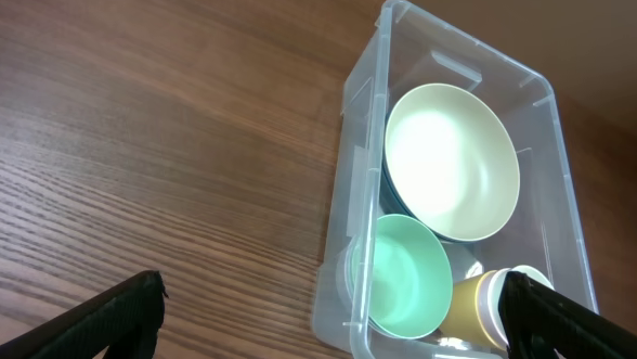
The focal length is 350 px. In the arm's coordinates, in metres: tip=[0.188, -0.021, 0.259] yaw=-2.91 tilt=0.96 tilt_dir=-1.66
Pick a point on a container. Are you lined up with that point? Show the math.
Container: at (418, 53)
Spot straight below the gripper: (209, 314)
Gap right in the picture: about 0.206 m
Gap up in the picture: about 0.319 m
Picture right, in the arm's axes = (cos(yaw), sin(yaw)) = (cos(-2.91), sin(-2.91)) = (-0.973, -0.230)
Picture up, in the arm's axes = (-sin(yaw), cos(yaw)) = (0.230, -0.973)
Move = gap right * picture right + gap up * picture up = 0.206 * (-0.973, -0.230) + 0.319 * (0.230, -0.973) = (-0.127, -0.358) m
Goal = tip + move = (0.188, -0.021) + (-0.127, -0.358) = (0.061, -0.379) m
Length of the move = sqrt((-0.127)^2 + (-0.358)^2) = 0.380 m
Lined up (within 0.02 m)? 0.380 >= 0.02, so no
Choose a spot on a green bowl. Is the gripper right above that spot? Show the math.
Green bowl: at (412, 271)
Spot straight below the gripper: (209, 314)
Gap right in the picture: about 0.212 m
Gap up in the picture: about 0.051 m
Picture right, in the arm's axes = (cos(yaw), sin(yaw)) = (cos(-2.91), sin(-2.91)) = (-0.973, -0.230)
Picture up, in the arm's axes = (-sin(yaw), cos(yaw)) = (0.230, -0.973)
Move = gap right * picture right + gap up * picture up = 0.212 * (-0.973, -0.230) + 0.051 * (0.230, -0.973) = (-0.195, -0.098) m
Goal = tip + move = (0.188, -0.021) + (-0.195, -0.098) = (-0.007, -0.119) m
Length of the move = sqrt((-0.195)^2 + (-0.098)^2) = 0.218 m
Lined up (within 0.02 m)? 0.218 >= 0.02, so no
